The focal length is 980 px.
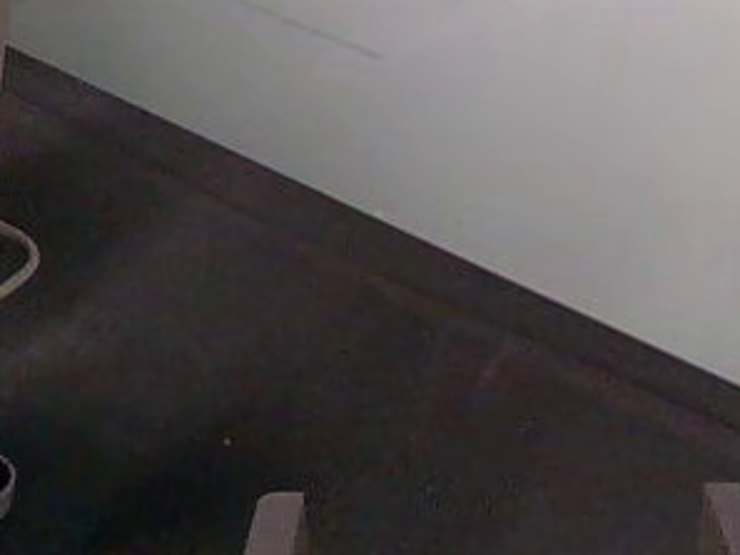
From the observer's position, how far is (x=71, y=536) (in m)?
0.28

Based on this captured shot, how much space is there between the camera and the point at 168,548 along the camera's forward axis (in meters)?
0.28

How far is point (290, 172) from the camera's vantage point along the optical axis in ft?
2.68

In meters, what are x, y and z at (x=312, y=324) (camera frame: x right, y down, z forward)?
(-0.021, 0.017, 0.375)

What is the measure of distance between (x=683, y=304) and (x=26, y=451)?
0.56 m

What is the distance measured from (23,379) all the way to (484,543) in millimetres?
152

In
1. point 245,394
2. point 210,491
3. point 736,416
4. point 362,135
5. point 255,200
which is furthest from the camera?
point 362,135

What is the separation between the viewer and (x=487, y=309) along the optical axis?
1.355ft

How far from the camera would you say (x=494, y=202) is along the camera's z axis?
76.0 cm

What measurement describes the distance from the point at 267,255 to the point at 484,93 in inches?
14.37

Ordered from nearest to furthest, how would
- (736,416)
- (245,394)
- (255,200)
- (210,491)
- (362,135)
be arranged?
(210,491)
(245,394)
(736,416)
(255,200)
(362,135)

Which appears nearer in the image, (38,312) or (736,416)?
(38,312)

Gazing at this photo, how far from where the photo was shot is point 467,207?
0.77 m

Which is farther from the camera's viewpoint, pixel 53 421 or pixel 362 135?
pixel 362 135

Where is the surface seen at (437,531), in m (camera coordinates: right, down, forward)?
(0.021, 0.078, 0.313)

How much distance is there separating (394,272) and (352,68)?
372 mm

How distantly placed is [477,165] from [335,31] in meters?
0.15

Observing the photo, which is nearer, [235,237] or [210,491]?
[210,491]

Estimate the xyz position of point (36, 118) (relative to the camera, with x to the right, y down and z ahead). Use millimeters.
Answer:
(-146, -71, 435)

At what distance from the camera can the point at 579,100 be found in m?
0.69

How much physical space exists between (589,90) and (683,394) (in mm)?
340

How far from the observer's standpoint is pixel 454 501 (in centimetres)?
32.5

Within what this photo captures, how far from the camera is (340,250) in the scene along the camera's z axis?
1.374 feet
